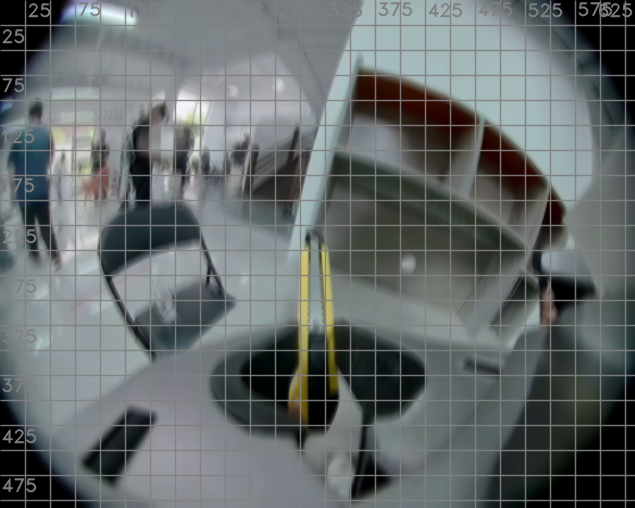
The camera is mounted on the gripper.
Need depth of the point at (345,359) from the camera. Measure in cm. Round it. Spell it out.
eight centimetres
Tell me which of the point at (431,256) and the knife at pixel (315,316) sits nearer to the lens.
the knife at pixel (315,316)
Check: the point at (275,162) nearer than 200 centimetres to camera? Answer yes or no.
no
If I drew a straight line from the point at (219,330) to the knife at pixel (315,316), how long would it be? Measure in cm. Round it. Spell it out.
twenty-one centimetres
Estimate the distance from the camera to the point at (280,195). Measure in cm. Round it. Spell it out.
three hundred eighty-one centimetres
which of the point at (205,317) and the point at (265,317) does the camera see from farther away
the point at (205,317)
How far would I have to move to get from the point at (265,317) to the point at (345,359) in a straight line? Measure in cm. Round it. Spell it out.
twenty-three centimetres
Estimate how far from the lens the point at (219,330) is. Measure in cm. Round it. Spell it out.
twenty-one centimetres
